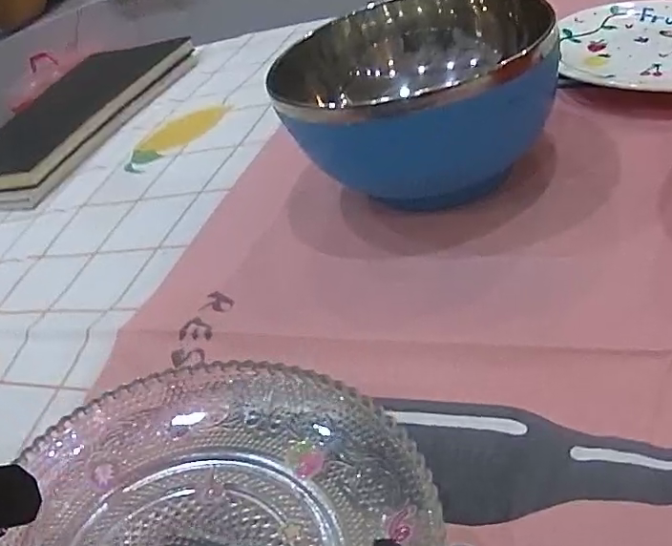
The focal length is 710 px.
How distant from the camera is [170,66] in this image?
608mm

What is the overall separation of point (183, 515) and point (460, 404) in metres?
0.097

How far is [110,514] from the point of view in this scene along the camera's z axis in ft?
0.654

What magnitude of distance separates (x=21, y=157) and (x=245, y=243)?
0.286m

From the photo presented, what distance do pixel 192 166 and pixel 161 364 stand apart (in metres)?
0.184

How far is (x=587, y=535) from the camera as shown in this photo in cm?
18.1

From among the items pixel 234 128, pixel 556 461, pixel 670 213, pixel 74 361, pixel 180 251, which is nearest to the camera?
pixel 556 461

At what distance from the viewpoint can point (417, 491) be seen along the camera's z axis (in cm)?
16.6

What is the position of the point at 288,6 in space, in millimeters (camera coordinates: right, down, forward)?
(-131, -674, 1719)

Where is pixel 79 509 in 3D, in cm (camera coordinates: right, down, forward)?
(-8.0, 6.9, 20.0)

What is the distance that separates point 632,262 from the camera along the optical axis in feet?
0.848

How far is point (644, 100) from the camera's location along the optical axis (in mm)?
350

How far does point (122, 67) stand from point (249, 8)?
1.248 meters

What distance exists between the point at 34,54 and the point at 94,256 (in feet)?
6.716

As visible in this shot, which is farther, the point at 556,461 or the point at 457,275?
the point at 457,275

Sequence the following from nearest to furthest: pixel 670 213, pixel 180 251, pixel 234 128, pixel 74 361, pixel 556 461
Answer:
pixel 556 461
pixel 670 213
pixel 74 361
pixel 180 251
pixel 234 128

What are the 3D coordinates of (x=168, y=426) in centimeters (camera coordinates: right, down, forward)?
(-5.2, 4.5, 21.2)

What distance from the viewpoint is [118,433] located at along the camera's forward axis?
213mm

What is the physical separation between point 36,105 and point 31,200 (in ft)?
0.555

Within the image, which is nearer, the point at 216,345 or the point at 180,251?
the point at 216,345

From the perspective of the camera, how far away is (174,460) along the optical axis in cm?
20.6

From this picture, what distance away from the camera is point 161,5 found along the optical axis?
1.838 m

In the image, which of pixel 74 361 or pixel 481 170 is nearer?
pixel 481 170
